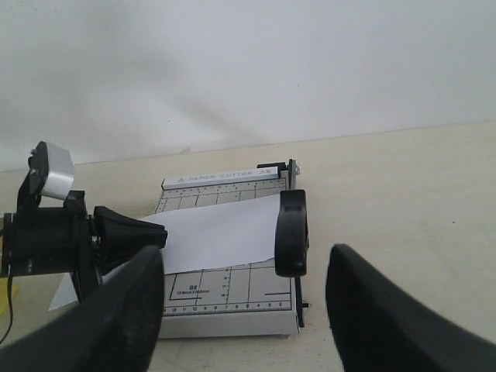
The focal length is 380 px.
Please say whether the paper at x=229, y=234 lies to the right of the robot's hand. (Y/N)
N

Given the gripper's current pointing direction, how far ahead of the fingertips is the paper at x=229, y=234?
Roughly 0.28 m

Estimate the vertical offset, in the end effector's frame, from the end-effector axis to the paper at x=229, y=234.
Down: 0.15 m

